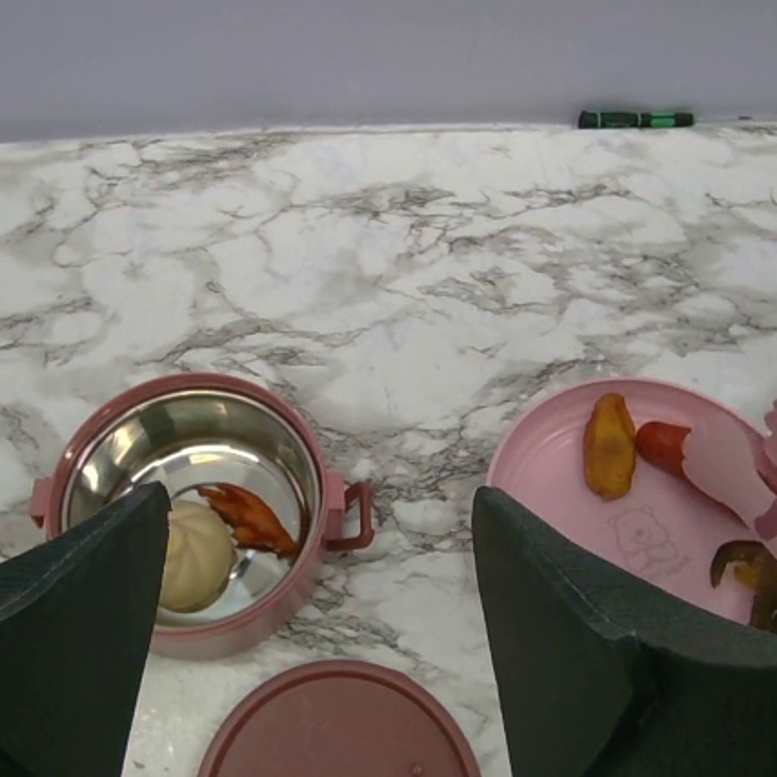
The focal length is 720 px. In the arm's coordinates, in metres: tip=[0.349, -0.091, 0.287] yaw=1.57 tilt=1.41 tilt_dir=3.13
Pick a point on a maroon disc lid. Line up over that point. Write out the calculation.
Maroon disc lid: at (339, 750)
Going straight down, the gripper lands at: (325, 704)
Gap right in the picture ≈ 0.008 m
Gap up in the picture ≈ -0.023 m
Picture right, in the arm's axes = (cos(yaw), sin(yaw)) = (cos(1.57), sin(1.57)) = (0.001, 1.000)
Picture up, in the arm's axes = (-sin(yaw), cos(yaw)) = (-1.000, 0.001)
Move = gap right * picture right + gap up * picture up = 0.008 * (0.001, 1.000) + (-0.023) * (-1.000, 0.001) = (0.023, 0.008) m
Goal = tip + move = (0.349, -0.091) + (0.023, 0.008) = (0.372, -0.083) m
Length of the move = sqrt(0.023^2 + 0.008^2) = 0.024 m
Lined up before the move (within 0.02 m)? 0.024 >= 0.02, so no
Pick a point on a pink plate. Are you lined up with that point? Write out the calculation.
Pink plate: at (663, 532)
Going straight down, the gripper lands at: (325, 704)
Gap right in the picture ≈ 0.204 m
Gap up in the picture ≈ 0.097 m
Picture right, in the arm's axes = (cos(yaw), sin(yaw)) = (cos(1.57), sin(1.57)) = (0.001, 1.000)
Picture up, in the arm's axes = (-sin(yaw), cos(yaw)) = (-1.000, 0.001)
Move = gap right * picture right + gap up * picture up = 0.204 * (0.001, 1.000) + 0.097 * (-1.000, 0.001) = (-0.097, 0.204) m
Goal = tip + move = (0.349, -0.091) + (-0.097, 0.204) = (0.252, 0.113) m
Length of the move = sqrt((-0.097)^2 + 0.204^2) = 0.226 m
Lined up (within 0.02 m)? 0.226 >= 0.02, so no
